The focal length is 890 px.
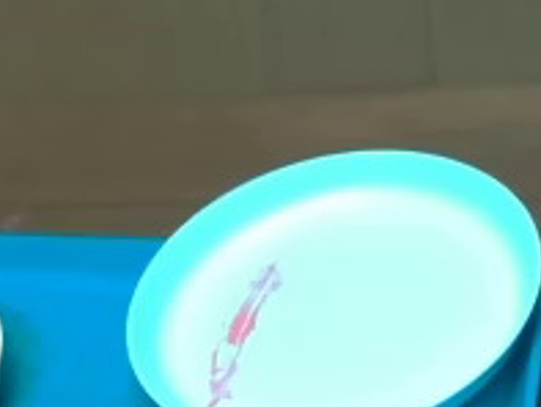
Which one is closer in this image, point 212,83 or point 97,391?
point 97,391

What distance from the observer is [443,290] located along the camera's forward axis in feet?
1.323

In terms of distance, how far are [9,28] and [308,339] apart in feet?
1.571

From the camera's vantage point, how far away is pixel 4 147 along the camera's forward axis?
2.305 feet

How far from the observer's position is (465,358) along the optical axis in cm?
36.2

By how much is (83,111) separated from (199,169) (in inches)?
7.35

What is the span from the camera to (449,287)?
402 mm

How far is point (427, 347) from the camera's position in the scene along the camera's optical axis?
0.378 m

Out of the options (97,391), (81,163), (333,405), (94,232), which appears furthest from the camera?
(81,163)

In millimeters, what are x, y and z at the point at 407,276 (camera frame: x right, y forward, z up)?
(65, 417, -34)

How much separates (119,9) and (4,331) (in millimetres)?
324

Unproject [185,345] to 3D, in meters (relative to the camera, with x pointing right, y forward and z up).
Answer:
(-0.037, 0.410, -0.063)

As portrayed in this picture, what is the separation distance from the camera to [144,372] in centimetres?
38.6

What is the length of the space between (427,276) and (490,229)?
0.121ft

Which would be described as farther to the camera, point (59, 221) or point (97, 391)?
point (59, 221)

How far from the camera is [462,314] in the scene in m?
0.386

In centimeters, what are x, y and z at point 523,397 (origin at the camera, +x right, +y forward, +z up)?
(9.6, 33.8, -7.3)

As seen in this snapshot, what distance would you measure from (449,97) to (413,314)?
26.2cm

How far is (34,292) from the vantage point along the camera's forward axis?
0.502 m

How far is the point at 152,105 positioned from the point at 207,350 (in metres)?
0.347

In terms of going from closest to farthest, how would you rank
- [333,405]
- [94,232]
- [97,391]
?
[333,405], [97,391], [94,232]

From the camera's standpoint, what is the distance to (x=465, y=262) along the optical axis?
0.410m

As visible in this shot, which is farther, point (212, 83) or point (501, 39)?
point (212, 83)
